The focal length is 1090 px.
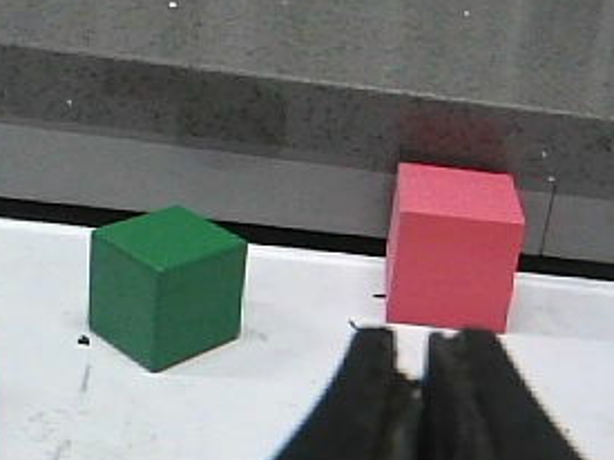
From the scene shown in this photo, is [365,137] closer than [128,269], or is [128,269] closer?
[128,269]

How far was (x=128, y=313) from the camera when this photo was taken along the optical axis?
48.2 centimetres

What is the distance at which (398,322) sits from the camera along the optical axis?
533mm

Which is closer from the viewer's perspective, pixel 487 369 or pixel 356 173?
pixel 487 369

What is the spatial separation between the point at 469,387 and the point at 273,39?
526mm

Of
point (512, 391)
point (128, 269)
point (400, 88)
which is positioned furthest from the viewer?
point (400, 88)

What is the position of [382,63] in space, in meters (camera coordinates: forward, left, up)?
(0.598, -0.041, 0.092)

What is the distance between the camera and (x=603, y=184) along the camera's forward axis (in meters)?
0.572

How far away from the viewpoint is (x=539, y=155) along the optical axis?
566 mm

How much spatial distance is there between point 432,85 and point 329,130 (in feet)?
0.195

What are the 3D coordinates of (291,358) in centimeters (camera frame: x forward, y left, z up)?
(49.9, 0.7, -5.7)

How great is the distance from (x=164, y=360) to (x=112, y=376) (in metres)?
0.021

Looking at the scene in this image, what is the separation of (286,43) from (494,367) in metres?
0.519

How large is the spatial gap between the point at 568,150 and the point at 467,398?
0.480 meters

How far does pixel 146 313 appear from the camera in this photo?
1.550 ft

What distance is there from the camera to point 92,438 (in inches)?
17.26

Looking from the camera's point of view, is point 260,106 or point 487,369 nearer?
point 487,369

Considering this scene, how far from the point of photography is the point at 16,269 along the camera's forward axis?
553 mm

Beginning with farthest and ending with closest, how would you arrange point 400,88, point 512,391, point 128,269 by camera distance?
point 400,88
point 128,269
point 512,391

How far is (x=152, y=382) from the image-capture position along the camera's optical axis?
1.558 feet

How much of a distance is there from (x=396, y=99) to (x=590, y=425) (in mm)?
191

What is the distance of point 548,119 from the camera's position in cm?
55.5

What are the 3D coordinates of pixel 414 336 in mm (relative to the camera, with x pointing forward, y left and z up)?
(523, -51, -51)
